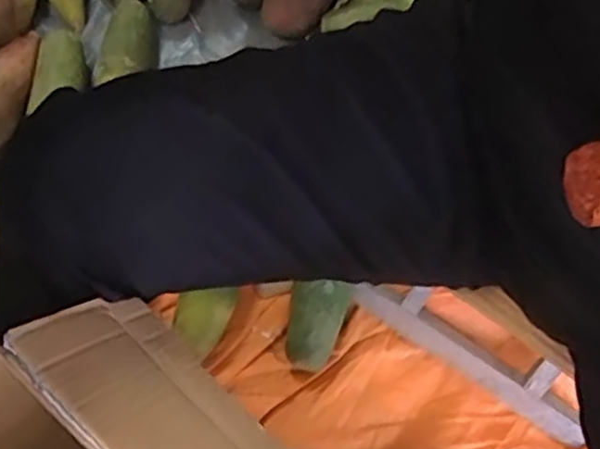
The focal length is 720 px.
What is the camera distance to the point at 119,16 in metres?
0.845

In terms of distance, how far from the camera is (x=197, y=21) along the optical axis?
88.6 centimetres

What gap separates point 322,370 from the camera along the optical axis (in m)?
0.720

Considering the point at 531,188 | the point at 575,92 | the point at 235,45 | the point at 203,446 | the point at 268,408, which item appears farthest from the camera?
the point at 235,45

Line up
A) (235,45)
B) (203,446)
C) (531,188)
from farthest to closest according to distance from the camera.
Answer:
(235,45)
(531,188)
(203,446)

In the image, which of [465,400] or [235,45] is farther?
[235,45]

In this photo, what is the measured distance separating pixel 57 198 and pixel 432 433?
0.470 m

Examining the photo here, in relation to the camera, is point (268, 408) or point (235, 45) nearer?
point (268, 408)

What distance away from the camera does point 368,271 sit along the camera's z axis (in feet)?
1.593

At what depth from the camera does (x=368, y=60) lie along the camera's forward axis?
42.5 cm

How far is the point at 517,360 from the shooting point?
75.4cm

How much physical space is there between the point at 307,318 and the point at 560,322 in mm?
280

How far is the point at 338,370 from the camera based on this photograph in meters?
0.722

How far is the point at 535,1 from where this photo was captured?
0.314m

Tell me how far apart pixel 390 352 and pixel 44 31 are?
21.35 inches

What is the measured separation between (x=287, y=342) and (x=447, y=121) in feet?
1.141

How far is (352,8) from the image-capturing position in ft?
2.751

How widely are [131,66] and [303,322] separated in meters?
0.363

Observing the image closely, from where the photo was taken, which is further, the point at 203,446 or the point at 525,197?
the point at 525,197

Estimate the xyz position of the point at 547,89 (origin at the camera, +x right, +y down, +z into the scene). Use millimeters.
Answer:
(114, -63, 337)

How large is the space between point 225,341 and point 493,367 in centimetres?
26.6

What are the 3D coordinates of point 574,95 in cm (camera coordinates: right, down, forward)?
(11.9, -5.6, 31.7)

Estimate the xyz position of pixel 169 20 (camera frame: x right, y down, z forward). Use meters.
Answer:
(-0.161, -0.251, 0.883)
